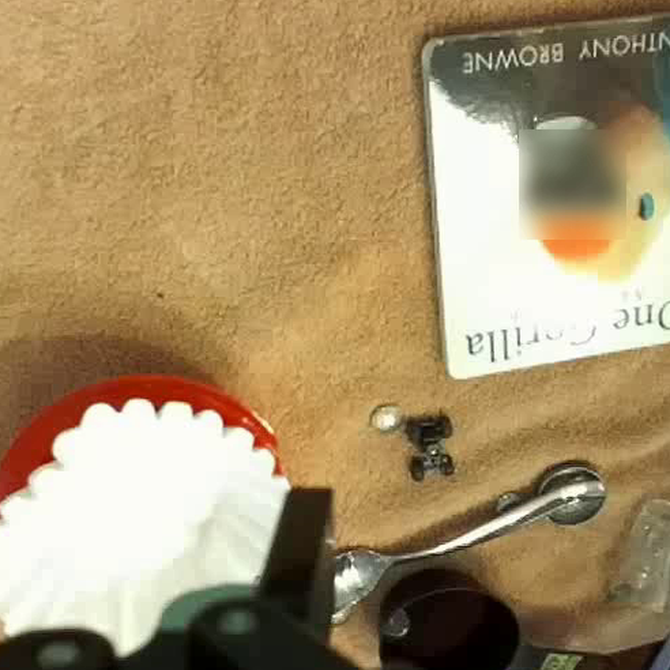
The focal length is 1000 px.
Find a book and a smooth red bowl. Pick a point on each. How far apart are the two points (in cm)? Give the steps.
Book: pixel (568, 105), depth ≈ 51.7 cm
Smooth red bowl: pixel (132, 387), depth ≈ 49.3 cm
Difference across the image ≈ 26.3 cm
Depth difference = 51.7 − 49.3 = 2.4 cm
Distance = √(difference across the image² + depth difference²) = √(26.3² + 2.4²) = 26.4 cm
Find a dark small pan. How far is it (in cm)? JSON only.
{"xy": [447, 625], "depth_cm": 65.1}
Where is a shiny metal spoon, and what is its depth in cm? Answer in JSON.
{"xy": [573, 493], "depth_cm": 62.3}
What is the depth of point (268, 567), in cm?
13.0
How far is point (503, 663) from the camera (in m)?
0.639
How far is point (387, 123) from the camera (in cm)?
50.6
